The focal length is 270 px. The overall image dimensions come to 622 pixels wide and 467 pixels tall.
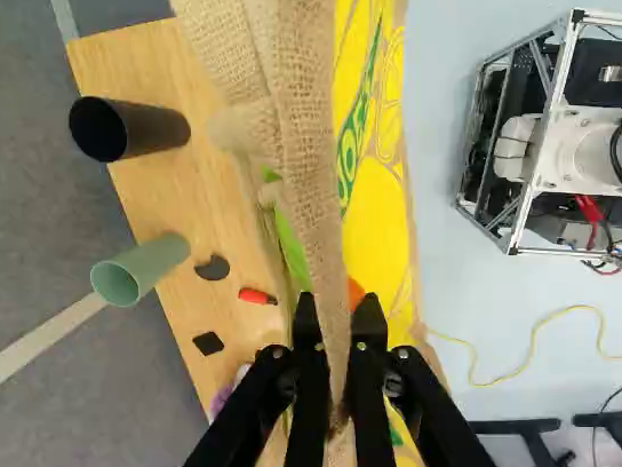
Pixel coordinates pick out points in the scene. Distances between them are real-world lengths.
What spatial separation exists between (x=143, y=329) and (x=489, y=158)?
1.10m

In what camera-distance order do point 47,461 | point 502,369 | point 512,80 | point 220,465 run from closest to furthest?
point 220,465
point 47,461
point 512,80
point 502,369

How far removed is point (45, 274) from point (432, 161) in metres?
1.25

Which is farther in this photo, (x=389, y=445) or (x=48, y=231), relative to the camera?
(x=48, y=231)

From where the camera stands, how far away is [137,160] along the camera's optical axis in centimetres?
59.6

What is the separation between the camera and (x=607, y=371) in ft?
4.47

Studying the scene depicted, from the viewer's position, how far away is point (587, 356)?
4.443 feet

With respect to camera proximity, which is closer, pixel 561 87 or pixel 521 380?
pixel 561 87

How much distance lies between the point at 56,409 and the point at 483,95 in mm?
1450

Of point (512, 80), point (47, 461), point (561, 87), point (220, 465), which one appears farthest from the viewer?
point (512, 80)

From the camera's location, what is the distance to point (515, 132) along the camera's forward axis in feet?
2.28

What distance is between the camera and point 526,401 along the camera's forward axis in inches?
60.16

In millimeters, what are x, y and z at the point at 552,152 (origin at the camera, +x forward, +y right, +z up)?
(577, 559, 187)

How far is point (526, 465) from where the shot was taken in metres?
1.72

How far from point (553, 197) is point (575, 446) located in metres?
2.08

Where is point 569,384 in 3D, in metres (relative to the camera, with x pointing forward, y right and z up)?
(1.433, 1.536, -0.897)

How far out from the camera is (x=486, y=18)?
95.0 centimetres

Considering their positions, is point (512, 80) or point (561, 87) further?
point (512, 80)

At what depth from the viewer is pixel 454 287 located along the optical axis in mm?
1342

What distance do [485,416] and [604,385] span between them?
28.15 inches

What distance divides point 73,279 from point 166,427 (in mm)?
457

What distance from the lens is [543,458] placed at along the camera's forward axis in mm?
1381

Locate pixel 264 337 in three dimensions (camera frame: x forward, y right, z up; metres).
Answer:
(0.717, -0.118, -0.269)
